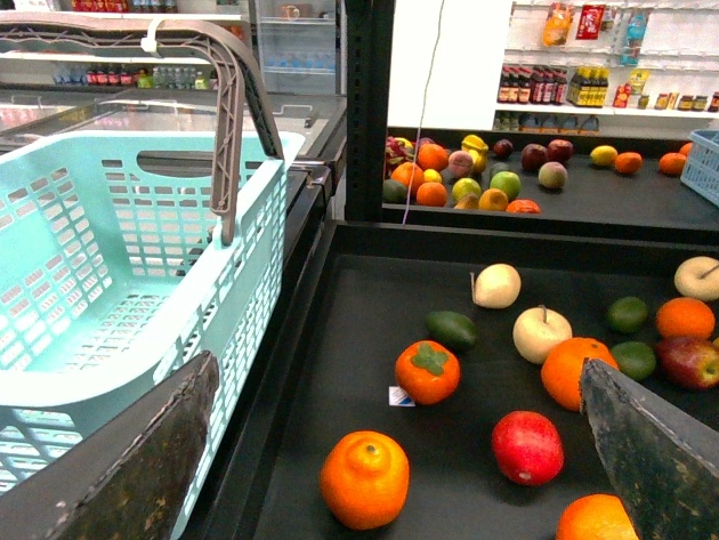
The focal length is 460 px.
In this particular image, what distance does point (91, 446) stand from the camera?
7.0 centimetres

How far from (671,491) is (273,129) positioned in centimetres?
39.8

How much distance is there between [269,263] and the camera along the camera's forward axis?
1.514ft

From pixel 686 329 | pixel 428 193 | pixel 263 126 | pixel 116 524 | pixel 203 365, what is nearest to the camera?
pixel 116 524

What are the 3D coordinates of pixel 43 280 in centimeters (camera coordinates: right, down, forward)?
(-33.1, 1.1, 47.1)

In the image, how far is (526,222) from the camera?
0.99 m

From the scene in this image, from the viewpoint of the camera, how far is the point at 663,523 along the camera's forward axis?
76 millimetres

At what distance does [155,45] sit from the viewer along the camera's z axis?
26.5 cm

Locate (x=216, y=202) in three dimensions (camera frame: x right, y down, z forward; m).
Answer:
(-0.096, -0.045, 0.306)

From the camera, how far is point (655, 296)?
2.814ft

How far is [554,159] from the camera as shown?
1.51 metres

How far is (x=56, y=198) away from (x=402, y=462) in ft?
1.52

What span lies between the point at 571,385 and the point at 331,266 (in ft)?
1.55

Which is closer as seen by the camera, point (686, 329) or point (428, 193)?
point (686, 329)

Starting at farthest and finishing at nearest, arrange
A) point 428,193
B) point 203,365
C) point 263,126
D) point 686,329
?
point 428,193
point 686,329
point 263,126
point 203,365

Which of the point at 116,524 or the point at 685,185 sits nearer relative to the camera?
the point at 116,524

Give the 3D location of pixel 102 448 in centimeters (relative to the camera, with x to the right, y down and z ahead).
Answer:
(-3.9, 2.7, 6.9)

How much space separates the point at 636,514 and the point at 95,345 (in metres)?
0.55

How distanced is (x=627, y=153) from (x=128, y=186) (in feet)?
4.98

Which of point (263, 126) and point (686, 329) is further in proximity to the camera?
point (686, 329)

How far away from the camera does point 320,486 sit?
0.48 metres

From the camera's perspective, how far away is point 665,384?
0.66 meters

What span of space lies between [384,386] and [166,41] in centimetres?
50.5
